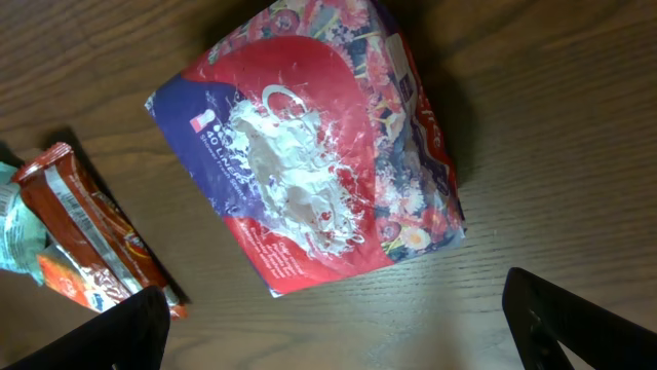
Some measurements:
Of pixel column 309, row 72 and pixel column 566, row 217, nearest the camera position is pixel column 309, row 72.
Between pixel column 353, row 52 and pixel column 536, row 192, the one more in the foreground is pixel column 353, row 52.
Comparing pixel column 322, row 325 with pixel column 195, row 346, the nearer to the camera is pixel column 322, row 325.
Going straight from pixel column 248, row 237 to pixel column 536, row 192 covers 0.158 m.
The distance from the camera to pixel column 248, row 237 is 0.172 m.
